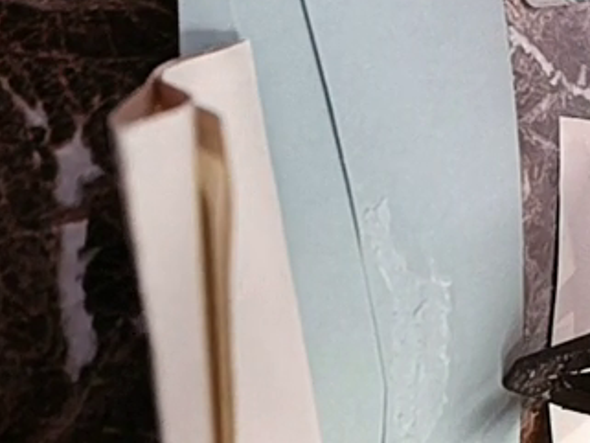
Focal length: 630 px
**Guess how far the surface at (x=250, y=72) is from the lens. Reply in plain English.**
Measured from the camera, the surface at (x=250, y=72) is 11.4 centimeters away.

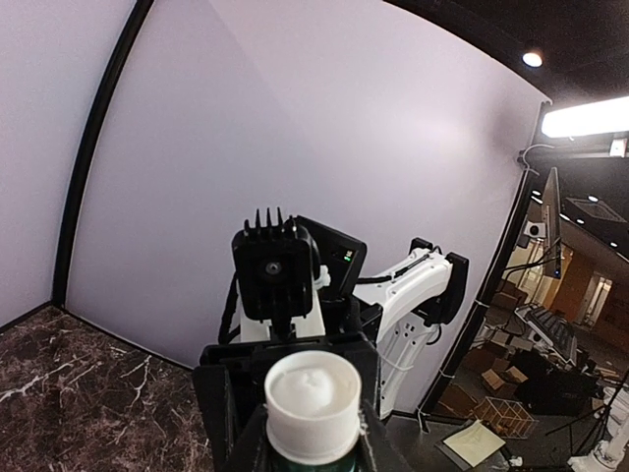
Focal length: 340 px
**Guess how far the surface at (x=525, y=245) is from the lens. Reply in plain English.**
Measured from the camera, the surface at (x=525, y=245) is 69.8 centimeters away.

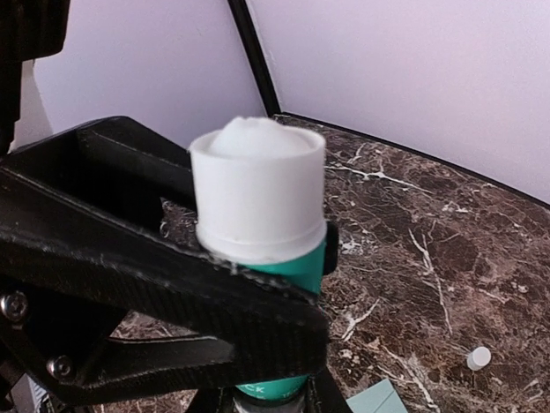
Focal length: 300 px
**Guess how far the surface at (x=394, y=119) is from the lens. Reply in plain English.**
Measured from the camera, the surface at (x=394, y=119) is 55.2 centimeters away.

